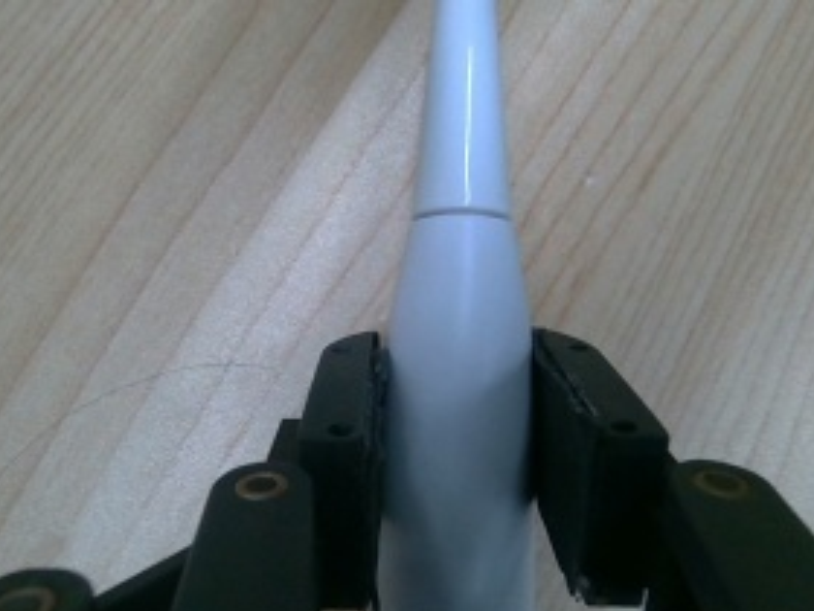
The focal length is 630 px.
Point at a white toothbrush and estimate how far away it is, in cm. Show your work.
Pixel: (460, 394)
Endpoints: (389, 347), (531, 352)
Apparent size = sqrt((531 - 389)^2 + (352 - 347)^2) = 142 px
Actual size: about 2.0 cm
Depth = focal length * actual size / apparent size = 630 * 2.0 / 142 = 8.9 cm
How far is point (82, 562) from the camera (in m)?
0.11
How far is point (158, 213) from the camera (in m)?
0.11
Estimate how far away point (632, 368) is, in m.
0.11
